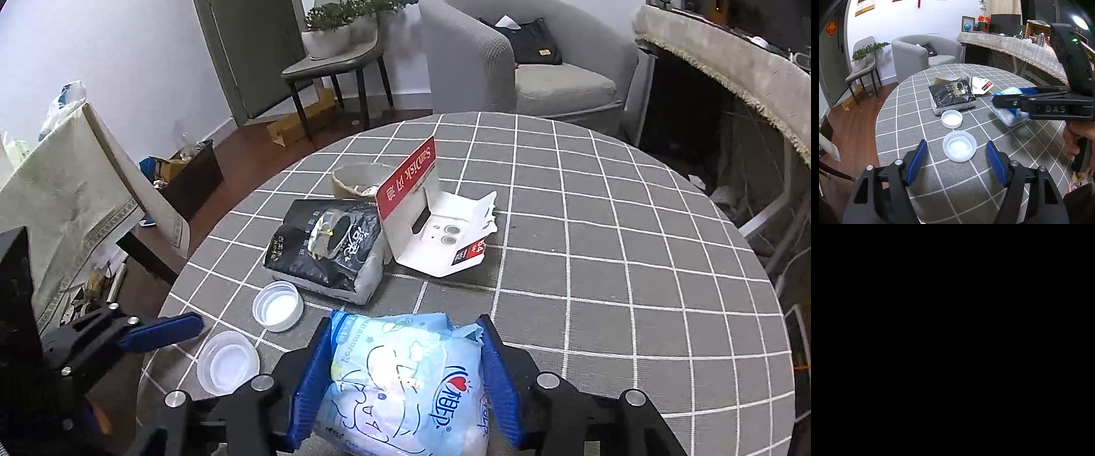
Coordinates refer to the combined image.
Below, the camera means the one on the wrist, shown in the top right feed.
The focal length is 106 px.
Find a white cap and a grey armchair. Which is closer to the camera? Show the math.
White cap: at (952, 119), depth ≈ 15.3 cm
Grey armchair: at (922, 51), depth ≈ 66.9 cm
Depths: 15.3 < 66.9
Answer: white cap
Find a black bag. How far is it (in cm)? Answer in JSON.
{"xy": [952, 96], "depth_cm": 16.6}
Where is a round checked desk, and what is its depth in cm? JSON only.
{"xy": [909, 131], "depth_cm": 14.1}
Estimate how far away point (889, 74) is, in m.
1.276
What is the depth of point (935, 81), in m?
0.201
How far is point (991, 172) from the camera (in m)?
0.103
